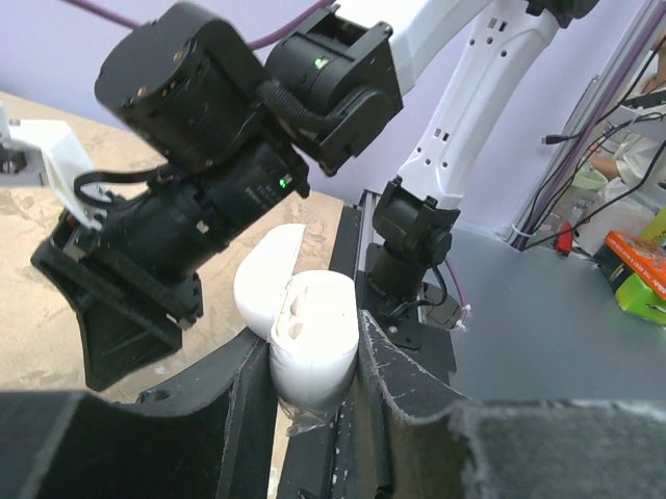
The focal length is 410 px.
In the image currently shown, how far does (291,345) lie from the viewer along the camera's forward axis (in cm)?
10.4

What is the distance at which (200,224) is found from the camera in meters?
0.241

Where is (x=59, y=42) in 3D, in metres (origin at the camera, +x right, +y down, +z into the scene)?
(-0.477, -0.359, 0.683)

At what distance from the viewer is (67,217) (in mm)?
226

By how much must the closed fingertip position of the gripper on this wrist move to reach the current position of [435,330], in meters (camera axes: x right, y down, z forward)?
(0.124, 0.069, 0.341)

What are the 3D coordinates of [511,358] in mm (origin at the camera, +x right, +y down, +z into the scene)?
(208, 128, 488)

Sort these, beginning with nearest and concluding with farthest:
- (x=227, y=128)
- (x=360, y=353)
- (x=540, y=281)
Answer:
(x=360, y=353)
(x=227, y=128)
(x=540, y=281)

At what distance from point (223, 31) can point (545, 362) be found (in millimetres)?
503

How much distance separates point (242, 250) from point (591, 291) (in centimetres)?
59.3

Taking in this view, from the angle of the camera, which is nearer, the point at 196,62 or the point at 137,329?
the point at 196,62

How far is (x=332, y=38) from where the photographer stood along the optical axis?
0.253 m

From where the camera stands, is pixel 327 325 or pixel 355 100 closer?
pixel 327 325

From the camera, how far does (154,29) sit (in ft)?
0.616

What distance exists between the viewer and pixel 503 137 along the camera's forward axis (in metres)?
0.687

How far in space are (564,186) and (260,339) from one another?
728 millimetres

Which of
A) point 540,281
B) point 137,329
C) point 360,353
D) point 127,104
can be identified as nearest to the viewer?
point 360,353

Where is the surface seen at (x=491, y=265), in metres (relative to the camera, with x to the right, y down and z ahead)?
(0.251, 0.021, 0.669)

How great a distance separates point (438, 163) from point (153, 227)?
0.283 meters

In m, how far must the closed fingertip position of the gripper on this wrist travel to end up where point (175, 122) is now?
0.113

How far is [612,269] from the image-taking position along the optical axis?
2.416ft

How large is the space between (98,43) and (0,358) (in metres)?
0.580

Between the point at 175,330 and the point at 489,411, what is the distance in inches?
10.34

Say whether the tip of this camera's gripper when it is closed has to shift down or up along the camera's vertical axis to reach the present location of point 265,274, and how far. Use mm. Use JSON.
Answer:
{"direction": "up", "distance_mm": 18}

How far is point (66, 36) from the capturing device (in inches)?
26.65

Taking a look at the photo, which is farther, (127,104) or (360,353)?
(127,104)

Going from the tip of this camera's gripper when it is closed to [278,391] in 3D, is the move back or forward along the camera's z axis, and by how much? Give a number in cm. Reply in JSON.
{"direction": "back", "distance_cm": 3.6}

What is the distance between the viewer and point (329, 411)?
0.113 metres
